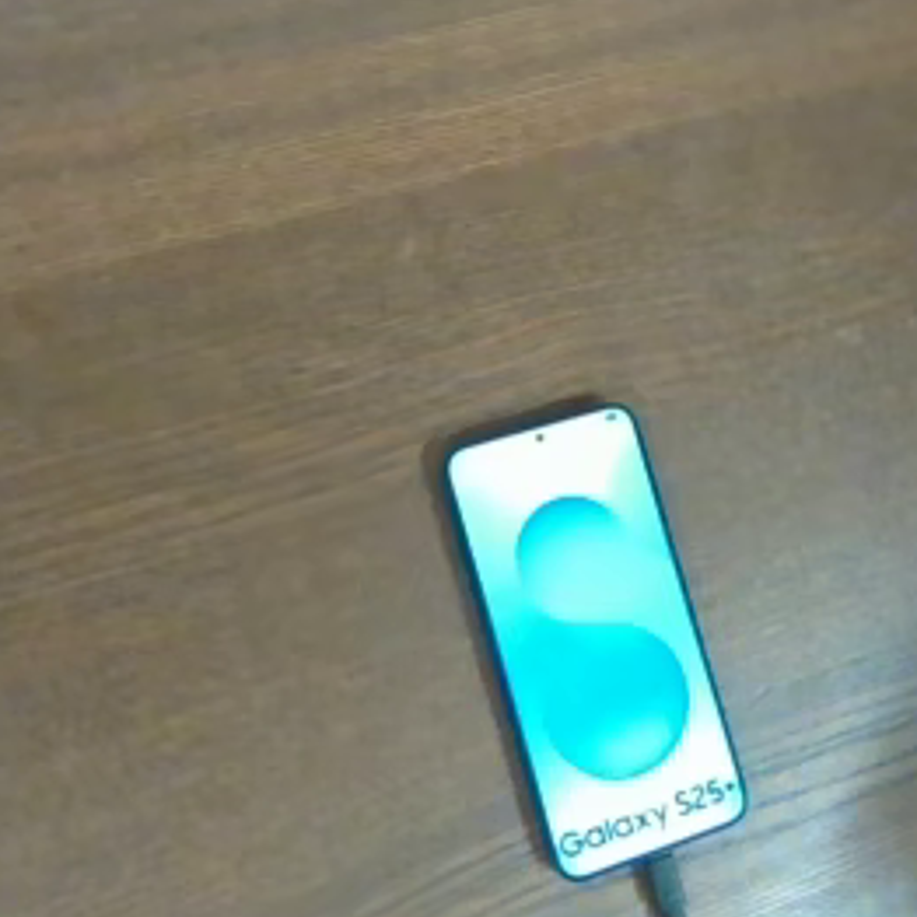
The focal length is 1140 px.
how wide would u say the phone is
In centimetres, please.
Roughly 7.4 centimetres.
Longest side of the phone — how long? In centimetres, please.
I'd say 15.8 centimetres.
